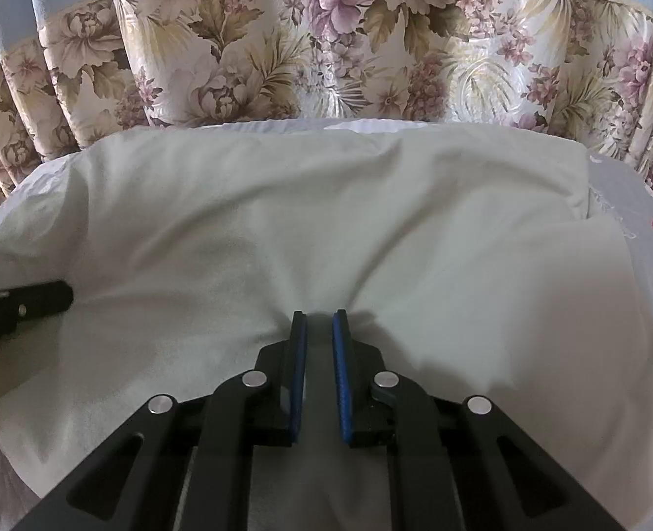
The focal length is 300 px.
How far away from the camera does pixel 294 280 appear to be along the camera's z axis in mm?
128

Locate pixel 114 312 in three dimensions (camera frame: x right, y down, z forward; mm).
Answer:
(-110, 27, 129)

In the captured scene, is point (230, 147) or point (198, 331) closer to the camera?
point (198, 331)

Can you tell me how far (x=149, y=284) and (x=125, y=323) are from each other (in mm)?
25

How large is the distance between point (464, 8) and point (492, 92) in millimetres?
129

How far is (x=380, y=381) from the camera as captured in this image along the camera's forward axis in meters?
0.076

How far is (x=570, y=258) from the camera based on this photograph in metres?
0.124

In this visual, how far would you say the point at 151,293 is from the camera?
13.3cm

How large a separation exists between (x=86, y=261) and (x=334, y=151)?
156 millimetres

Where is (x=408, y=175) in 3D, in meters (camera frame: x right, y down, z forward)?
(0.041, -0.044, 0.142)

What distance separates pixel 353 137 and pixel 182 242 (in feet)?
0.339

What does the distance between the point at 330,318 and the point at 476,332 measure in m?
0.062

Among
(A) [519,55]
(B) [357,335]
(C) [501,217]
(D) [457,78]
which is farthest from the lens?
(D) [457,78]

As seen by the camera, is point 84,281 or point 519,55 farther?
point 519,55

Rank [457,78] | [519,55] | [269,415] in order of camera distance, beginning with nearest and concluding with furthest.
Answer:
[269,415], [519,55], [457,78]

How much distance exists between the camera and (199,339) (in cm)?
12.1

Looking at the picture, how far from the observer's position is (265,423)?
67 mm

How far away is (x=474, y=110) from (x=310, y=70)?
247 mm

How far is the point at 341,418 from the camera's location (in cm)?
7.1

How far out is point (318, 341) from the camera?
11.5 cm

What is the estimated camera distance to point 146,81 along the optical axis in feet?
0.940

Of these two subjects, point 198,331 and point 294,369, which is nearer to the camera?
point 294,369

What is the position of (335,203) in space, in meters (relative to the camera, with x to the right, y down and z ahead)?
(0.004, -0.028, 0.136)
